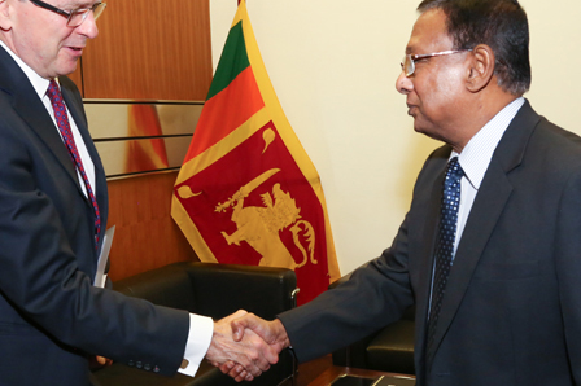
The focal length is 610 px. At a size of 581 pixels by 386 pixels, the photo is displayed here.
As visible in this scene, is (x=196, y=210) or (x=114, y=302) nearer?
(x=114, y=302)

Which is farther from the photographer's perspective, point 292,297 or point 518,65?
point 292,297

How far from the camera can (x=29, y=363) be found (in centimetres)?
134

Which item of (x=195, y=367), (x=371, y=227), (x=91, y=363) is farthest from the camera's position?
(x=371, y=227)

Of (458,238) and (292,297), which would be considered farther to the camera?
(292,297)

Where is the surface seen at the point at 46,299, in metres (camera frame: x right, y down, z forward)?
(-0.53, 0.23, 1.30)

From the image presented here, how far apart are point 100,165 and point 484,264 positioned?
0.99 m

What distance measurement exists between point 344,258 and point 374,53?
129cm

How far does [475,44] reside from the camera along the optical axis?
1.42 m

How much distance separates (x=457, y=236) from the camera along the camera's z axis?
1411 millimetres

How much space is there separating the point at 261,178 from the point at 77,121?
1.92 m

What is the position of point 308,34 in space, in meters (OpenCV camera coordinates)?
(0.11, -1.01, 3.84)

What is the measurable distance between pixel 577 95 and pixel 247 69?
1828mm

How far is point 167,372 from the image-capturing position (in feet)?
4.88

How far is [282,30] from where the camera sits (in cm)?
391

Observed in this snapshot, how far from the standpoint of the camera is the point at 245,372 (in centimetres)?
192

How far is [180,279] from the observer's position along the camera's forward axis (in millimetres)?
3350

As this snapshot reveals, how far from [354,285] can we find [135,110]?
1.98 meters

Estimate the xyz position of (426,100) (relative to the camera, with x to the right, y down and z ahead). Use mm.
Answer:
(337, -231, 1517)

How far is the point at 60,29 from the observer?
145cm

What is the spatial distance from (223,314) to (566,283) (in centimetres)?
242

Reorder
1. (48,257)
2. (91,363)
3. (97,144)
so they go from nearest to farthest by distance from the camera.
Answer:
1. (48,257)
2. (91,363)
3. (97,144)

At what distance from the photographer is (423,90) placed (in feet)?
4.97
